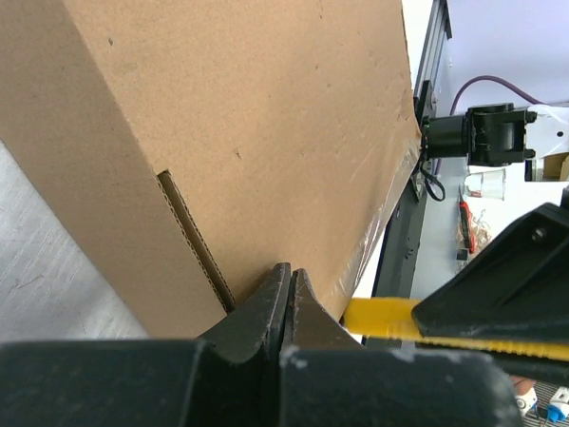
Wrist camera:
Operator: how far forward along the gripper's axis is the box at (x=207, y=142) relative to the finger tips
Use cm. Tell me briefly.
Robot: 2 cm along the approach axis.
Operator: The box at (x=207, y=142), relative to the gripper: left side or right side? Tell me briefly.
Robot: The box at (x=207, y=142)? left.
